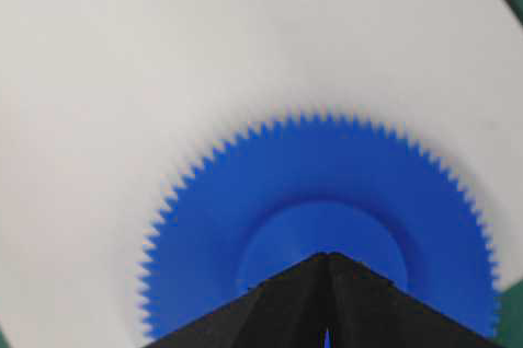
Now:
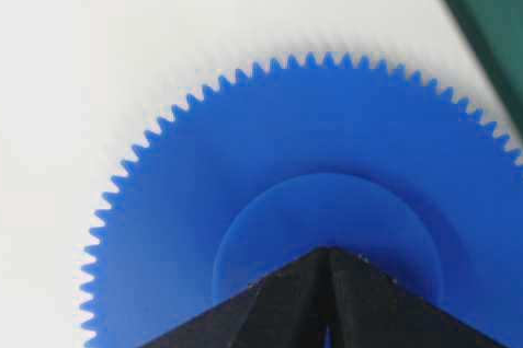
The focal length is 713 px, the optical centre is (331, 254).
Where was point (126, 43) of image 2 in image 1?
out of view
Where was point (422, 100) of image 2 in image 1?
moved
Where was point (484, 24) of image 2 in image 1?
out of view
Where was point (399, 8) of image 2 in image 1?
out of view
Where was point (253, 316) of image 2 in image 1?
on the gripper
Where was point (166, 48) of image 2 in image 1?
out of view
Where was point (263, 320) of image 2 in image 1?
on the gripper
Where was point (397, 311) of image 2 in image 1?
on the gripper
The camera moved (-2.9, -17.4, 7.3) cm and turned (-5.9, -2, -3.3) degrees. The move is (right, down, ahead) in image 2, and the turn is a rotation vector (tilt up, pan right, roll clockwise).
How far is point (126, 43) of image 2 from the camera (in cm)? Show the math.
Match in image 1: out of view, so can't triangulate
Depth: about 20.1 cm
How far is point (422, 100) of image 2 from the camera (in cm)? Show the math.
Match in image 1: it moved, so can't triangulate
Depth: about 17.2 cm
